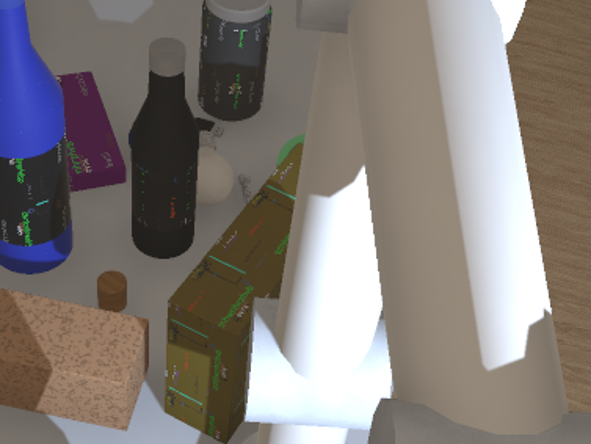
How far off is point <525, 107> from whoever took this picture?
107.3 inches

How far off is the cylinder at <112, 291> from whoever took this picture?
38.5 inches

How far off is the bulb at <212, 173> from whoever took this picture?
42.0 inches

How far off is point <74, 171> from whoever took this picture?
42.7 inches

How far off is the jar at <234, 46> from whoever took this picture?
43.6 inches

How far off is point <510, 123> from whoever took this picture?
17.0 inches

